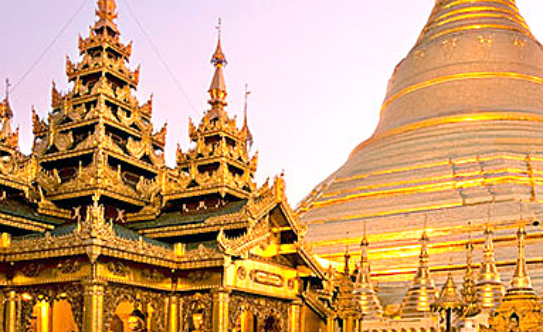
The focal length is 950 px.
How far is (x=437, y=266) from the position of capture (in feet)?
152

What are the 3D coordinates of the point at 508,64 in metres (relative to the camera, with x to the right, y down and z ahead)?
(14.91, -6.38, 58.44)

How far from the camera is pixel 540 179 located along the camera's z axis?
49498 mm

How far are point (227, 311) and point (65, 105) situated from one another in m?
10.5

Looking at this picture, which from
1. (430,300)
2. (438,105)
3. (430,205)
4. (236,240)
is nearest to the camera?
(236,240)

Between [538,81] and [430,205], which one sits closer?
[430,205]

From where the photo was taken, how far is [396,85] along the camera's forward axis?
208ft

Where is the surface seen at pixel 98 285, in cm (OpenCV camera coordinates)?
(-464, 323, 2647)

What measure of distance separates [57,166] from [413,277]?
19.0 meters

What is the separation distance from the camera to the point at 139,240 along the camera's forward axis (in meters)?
27.9

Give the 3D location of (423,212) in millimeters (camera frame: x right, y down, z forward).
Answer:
(7915, 2416, 49082)

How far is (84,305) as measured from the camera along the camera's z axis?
2660 centimetres

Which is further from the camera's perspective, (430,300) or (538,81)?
(538,81)

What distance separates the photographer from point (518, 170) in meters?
50.0

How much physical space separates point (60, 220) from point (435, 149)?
27.5m

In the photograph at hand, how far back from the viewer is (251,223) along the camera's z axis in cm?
2977

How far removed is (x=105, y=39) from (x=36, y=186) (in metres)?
6.09

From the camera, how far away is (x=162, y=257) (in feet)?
93.1

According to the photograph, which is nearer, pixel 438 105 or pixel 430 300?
pixel 430 300

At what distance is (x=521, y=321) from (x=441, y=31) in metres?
35.3

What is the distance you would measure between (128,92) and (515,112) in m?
28.4

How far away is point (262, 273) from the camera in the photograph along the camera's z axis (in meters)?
30.7

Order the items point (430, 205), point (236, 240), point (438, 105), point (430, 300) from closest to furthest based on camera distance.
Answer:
point (236, 240) < point (430, 300) < point (430, 205) < point (438, 105)
